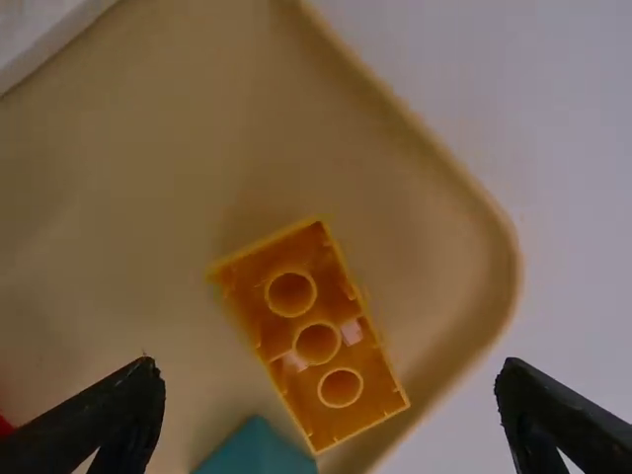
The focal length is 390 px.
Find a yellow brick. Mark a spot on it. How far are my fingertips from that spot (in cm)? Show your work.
Where the fingertips would meet: at (326, 380), depth ≈ 9.5 cm
Yellow brick: at (318, 344), depth ≈ 10.5 cm
Forward = object depth - fingertip depth = 10.5 - 9.5 = 1.0 cm
Right of the fingertips ≈ -0.2 cm
Down from the fingertips ≈ -0.6 cm
Straight-line distance = sqrt(forward^2 + right^2 + down^2) = sqrt(1.0^2 + (-0.2)^2 + (-0.6)^2) = 1.2 cm
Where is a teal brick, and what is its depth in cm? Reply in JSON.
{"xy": [255, 454], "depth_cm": 12.1}
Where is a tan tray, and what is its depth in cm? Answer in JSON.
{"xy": [479, 193], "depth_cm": 12.2}
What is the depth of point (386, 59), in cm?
11.0
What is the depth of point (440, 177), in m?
0.119
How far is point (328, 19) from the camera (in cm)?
10.3
